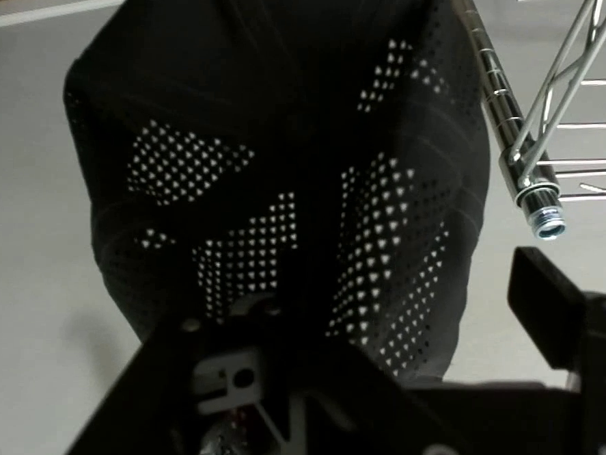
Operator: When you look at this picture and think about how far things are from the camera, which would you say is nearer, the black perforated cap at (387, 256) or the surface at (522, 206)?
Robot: the black perforated cap at (387, 256)
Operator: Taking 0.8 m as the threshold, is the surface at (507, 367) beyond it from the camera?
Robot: no
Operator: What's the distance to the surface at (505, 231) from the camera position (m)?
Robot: around 0.66 m
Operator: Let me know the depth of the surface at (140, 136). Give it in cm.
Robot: around 18 cm
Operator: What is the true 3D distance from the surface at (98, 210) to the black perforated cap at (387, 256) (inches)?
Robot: around 4 in
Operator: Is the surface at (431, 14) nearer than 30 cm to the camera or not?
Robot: yes
